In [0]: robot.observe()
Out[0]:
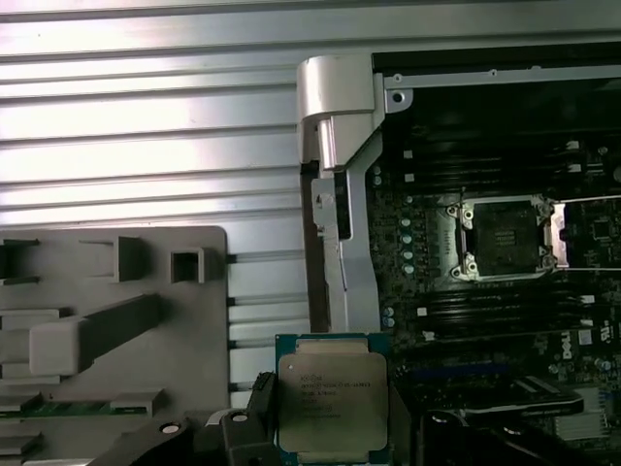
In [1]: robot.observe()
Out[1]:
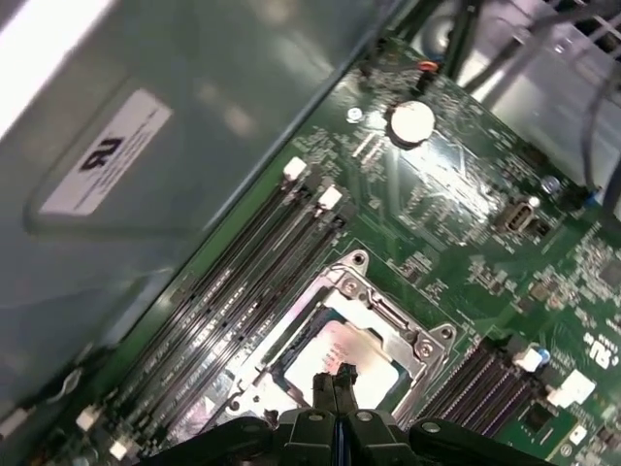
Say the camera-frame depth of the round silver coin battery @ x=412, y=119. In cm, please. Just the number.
18.1
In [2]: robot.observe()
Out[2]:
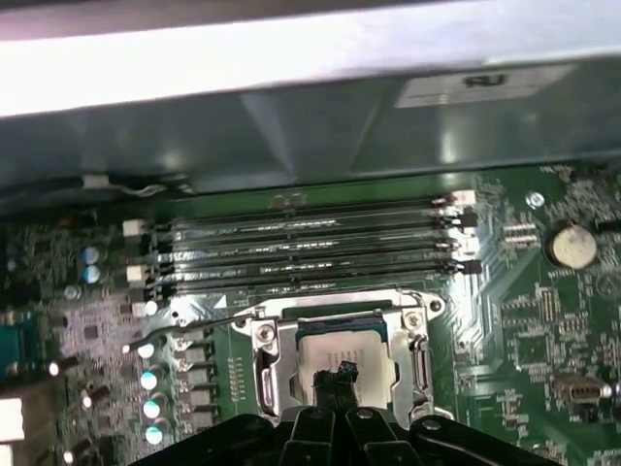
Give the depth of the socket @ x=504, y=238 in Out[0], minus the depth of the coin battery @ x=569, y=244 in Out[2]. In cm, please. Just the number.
16.5
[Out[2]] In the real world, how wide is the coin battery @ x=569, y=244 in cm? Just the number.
2.3
